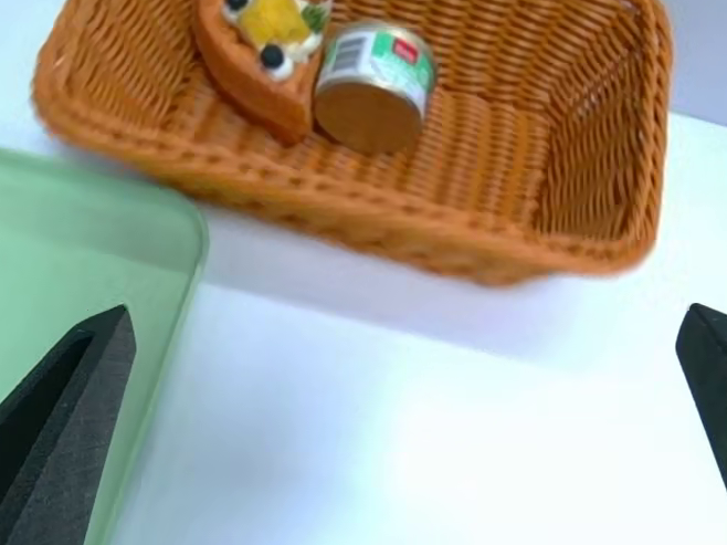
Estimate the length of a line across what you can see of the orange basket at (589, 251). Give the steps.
Actual span ≈ 29.5 cm
Edge pixels: (41, 122), (667, 122)
Span in pixels = 667 - 41 = 626 px
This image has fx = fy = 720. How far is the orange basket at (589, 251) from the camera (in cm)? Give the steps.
Distance = focal length * actual span / span in pixels = 720 * 29.5 / 626 = 33.9 cm
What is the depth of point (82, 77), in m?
0.338
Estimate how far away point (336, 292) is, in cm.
39.9
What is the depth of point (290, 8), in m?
0.381
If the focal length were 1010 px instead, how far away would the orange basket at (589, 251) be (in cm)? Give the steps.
Distance = focal length * actual span / span in pixels = 1010 * 29.5 / 626 = 47.6 cm
